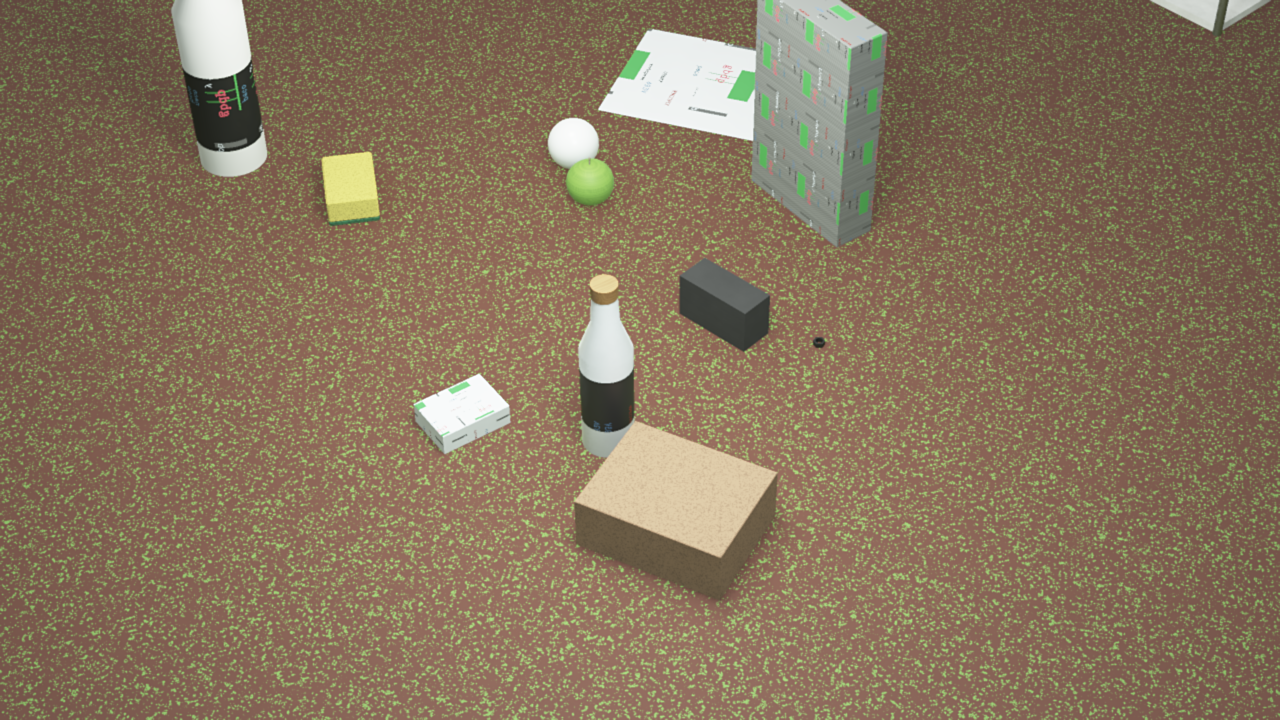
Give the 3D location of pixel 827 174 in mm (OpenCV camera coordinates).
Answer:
(231, -228, 2481)

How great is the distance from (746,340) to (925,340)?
0.707ft

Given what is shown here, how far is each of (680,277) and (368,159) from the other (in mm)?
482

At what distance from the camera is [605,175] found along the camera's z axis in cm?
257.0

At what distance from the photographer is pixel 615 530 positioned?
2.119 metres

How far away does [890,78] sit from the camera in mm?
2805

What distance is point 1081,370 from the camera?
2.362 metres

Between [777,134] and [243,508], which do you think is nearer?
[243,508]

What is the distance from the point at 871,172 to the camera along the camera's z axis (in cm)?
248.9

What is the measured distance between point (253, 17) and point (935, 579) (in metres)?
1.398

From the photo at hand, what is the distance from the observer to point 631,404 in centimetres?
223.2

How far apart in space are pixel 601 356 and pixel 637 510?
6.89 inches

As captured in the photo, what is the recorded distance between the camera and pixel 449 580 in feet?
6.996

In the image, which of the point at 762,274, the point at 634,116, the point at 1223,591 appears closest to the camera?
the point at 1223,591

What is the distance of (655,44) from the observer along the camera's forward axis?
2873 millimetres

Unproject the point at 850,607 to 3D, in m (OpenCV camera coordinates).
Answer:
(0.219, 0.258, 2.099)

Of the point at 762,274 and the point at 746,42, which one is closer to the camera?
the point at 762,274

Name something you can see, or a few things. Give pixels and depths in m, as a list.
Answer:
- sponge [350, 189]: 2.570 m
- block [724, 304]: 2.370 m
